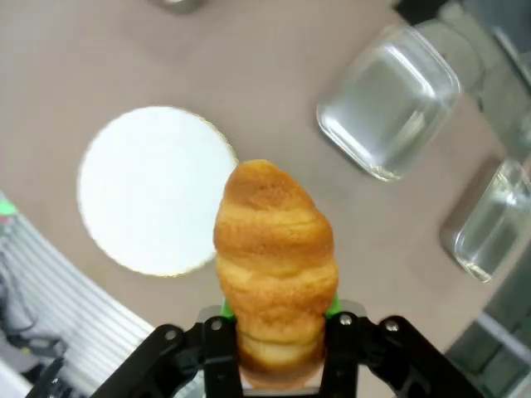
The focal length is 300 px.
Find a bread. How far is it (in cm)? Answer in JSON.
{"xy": [274, 240], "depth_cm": 10.0}
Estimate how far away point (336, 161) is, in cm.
38.1
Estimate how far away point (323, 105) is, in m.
0.36
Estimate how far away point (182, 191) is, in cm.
37.2
